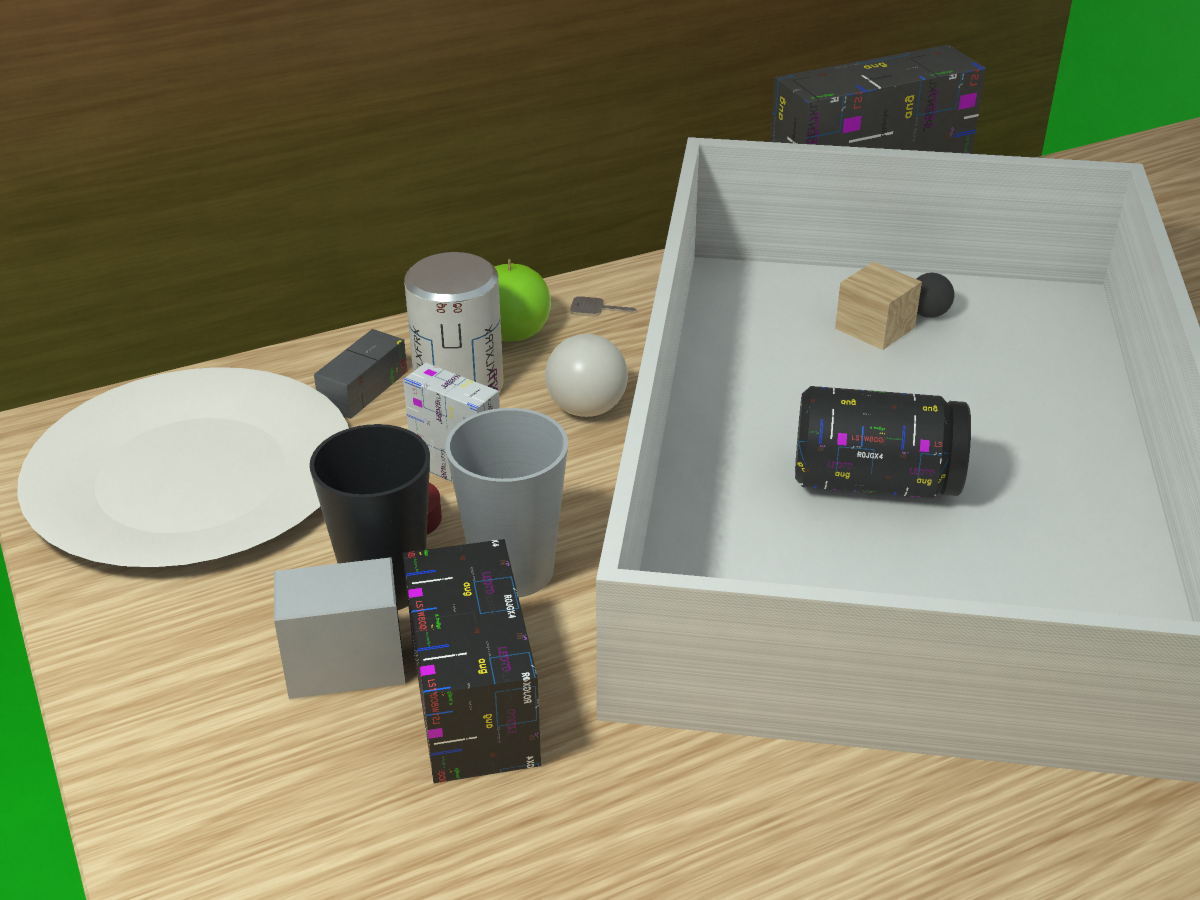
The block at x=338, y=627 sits 35.8 inches from the camera.
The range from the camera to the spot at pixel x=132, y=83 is 55.0 inches.
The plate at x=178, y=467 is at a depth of 44.3 inches.
